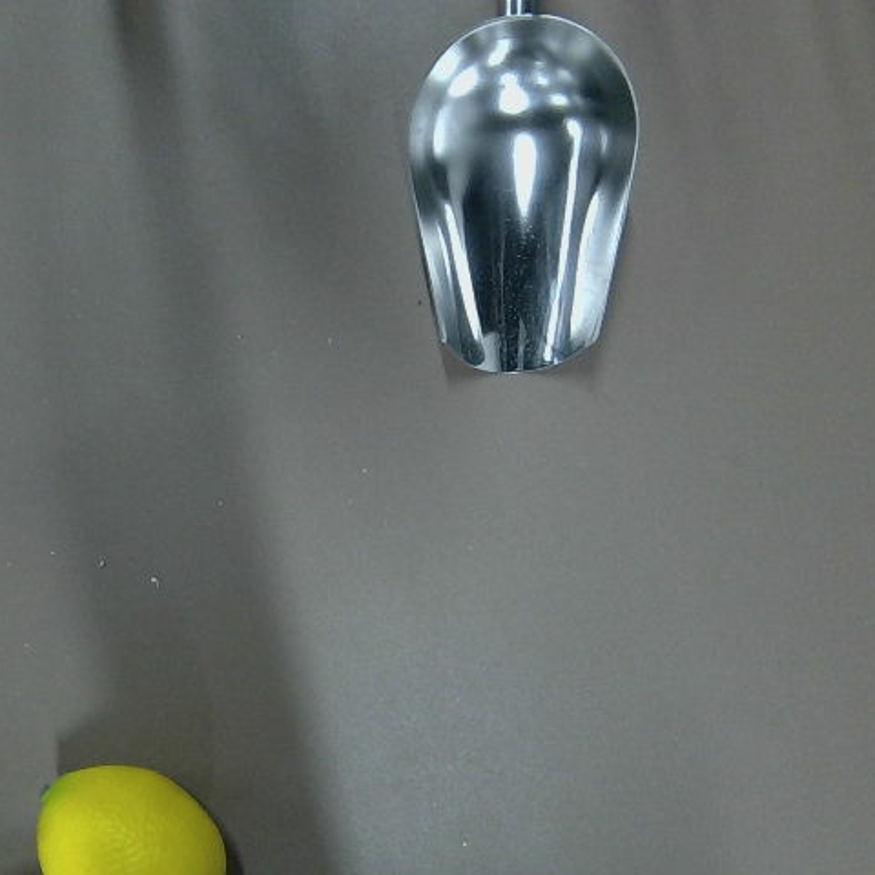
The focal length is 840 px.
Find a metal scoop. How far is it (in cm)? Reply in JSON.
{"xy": [522, 144], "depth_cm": 36.2}
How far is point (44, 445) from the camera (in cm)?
40.7
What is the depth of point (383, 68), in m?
0.398
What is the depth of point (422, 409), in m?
0.398
